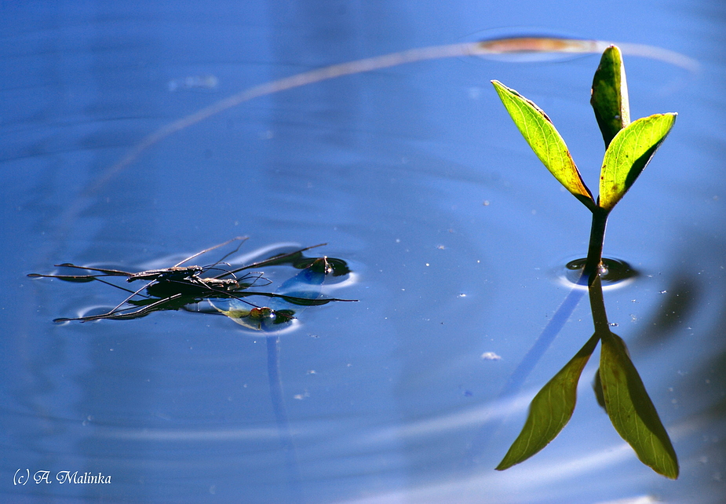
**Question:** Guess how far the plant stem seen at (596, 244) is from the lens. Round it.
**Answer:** 12 cm

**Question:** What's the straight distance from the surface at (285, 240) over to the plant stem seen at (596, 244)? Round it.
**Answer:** 4 cm

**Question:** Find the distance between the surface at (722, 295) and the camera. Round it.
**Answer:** 12 cm

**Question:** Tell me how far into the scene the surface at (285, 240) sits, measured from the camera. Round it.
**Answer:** 14 cm

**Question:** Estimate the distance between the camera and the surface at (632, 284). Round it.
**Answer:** 12 cm

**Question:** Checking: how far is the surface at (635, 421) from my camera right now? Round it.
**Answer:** 11 cm

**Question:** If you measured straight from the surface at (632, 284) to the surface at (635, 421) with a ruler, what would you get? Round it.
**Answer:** 2 cm

